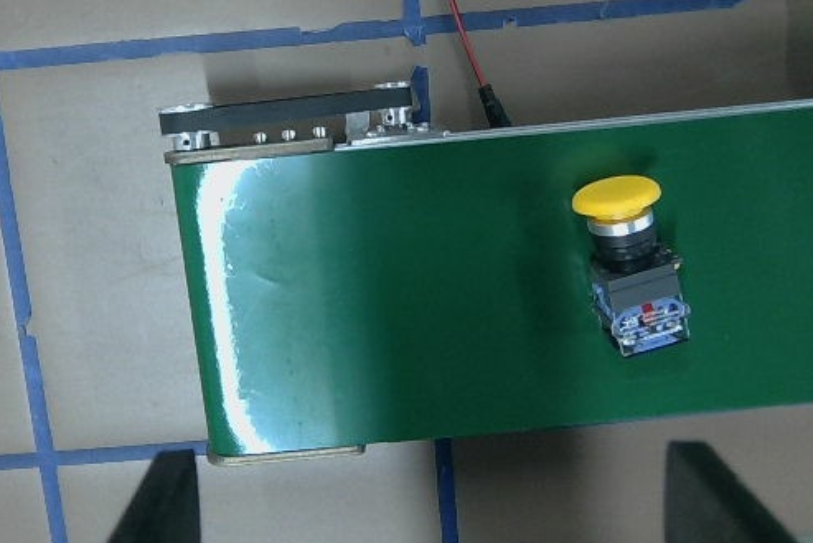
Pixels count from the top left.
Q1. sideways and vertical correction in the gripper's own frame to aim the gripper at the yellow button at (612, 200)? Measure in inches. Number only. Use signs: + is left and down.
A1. -3.8, -1.2

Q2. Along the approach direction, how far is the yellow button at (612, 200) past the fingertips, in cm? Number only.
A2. 18.9

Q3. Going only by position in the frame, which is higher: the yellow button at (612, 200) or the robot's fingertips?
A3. the yellow button at (612, 200)

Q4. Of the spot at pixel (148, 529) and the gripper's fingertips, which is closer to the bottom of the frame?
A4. the spot at pixel (148, 529)

